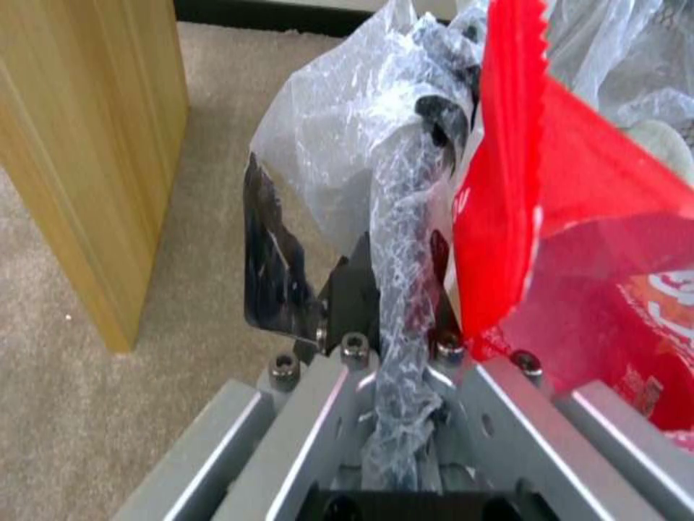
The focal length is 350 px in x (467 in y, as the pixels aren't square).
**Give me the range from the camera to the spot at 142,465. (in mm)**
348 mm.

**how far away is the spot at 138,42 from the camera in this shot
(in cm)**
41.9 cm.

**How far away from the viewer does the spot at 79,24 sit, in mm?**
298 mm.

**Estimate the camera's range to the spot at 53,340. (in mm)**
400 mm.

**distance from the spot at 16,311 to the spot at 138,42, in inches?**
11.0 in.

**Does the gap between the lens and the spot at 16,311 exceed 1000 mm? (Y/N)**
N.

